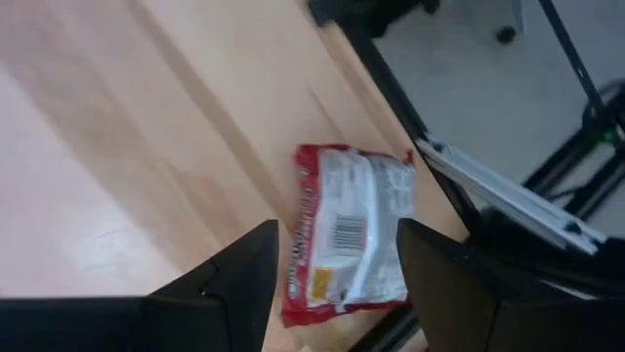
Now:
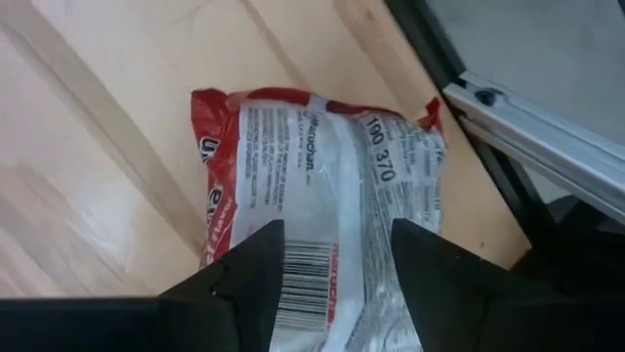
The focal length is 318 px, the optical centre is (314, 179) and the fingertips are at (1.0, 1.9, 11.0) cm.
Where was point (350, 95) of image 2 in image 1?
[364, 142]
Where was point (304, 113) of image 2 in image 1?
[348, 156]
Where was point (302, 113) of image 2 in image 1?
[347, 156]
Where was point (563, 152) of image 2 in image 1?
[488, 185]
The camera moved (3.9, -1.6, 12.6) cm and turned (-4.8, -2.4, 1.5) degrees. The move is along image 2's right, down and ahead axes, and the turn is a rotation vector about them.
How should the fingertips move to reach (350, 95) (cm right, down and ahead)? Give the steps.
In image 1: (364, 142)
Lens distortion: small
Without the rotation = (364, 142) rotated by (4.8, 2.4, -1.5) degrees = (377, 113)
Disparity in x = 377 - 350 = 27 px
Pixels from centre = 377 - 314 = 63 px
Depth = (focal length × move right - pixels from centre × move ahead) / disparity = (318 × 3.9 - 63 × 12.6) / 27 = (1240.2 - 793.8) / 27 = 446.4 / 27 = 16.5 cm
Right of the camera = (x - centre x) × depth / focal length = (350 - 314) × 16.5 / 318 = 1.9 cm
Down from the camera = (y - centre y) × depth / focal length = (95 - 179) × 16.5 / 318 = -4.4 cm
From the fingertips = (right, down, depth) - fingertips = (1.9, -4.4, 16.5) - (1.0, 1.9, 11.0) = (0.9, -6.3, 5.5) cm
Would the fingertips close on that exact spot? no
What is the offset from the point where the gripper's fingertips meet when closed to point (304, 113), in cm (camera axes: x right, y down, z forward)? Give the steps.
In image 1: (348, 156)
Lens distortion: small
Without the rotation = (348, 156) rotated by (4.8, 2.4, -1.5) degrees = (361, 128)
Disparity in x = 361 - 304 = 57 px
Pixels from centre = 361 - 314 = 47 px
Depth = (focal length × move right - pixels from centre × move ahead) / disparity = (318 × 3.9 - 47 × 12.6) / 57 = (1240.2 - 592.2) / 57 = 648 / 57 = 11.4 cm
Right of the camera = (x - centre x) × depth / focal length = (304 - 314) × 11.4 / 318 = -0.4 cm
Down from the camera = (y - centre y) × depth / focal length = (113 - 179) × 11.4 / 318 = -2.4 cm
From the fingertips = (right, down, depth) - fingertips = (-0.4, -2.4, 11.4) - (1.0, 1.9, 11.0) = (-1.4, -4.3, 0.4) cm
Would the fingertips close on that exact spot? no
